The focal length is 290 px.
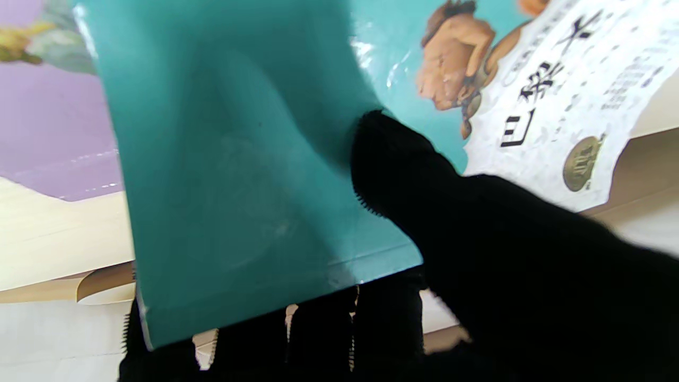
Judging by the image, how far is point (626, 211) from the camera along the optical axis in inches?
14.93

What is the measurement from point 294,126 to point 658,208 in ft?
1.740

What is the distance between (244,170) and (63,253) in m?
0.297

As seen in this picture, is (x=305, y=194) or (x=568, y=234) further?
(x=305, y=194)

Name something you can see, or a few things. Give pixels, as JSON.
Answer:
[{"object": "teal cover", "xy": [239, 158]}]

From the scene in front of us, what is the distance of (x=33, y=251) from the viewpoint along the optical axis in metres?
0.250

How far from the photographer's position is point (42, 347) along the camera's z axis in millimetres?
379

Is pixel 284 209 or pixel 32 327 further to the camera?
pixel 32 327

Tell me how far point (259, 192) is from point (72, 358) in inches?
19.32

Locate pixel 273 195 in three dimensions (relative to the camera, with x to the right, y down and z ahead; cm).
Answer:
(-1.8, 0.2, 9.7)

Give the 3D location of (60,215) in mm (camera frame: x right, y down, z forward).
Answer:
(-182, 17, 195)

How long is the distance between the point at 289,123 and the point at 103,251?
0.309 m

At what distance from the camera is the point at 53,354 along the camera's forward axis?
0.380 metres

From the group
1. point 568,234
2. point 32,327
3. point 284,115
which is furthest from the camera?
point 32,327

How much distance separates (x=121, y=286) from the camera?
0.393m

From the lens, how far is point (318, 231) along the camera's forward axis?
104 mm

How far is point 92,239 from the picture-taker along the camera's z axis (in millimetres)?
254

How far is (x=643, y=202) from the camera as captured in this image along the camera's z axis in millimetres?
380
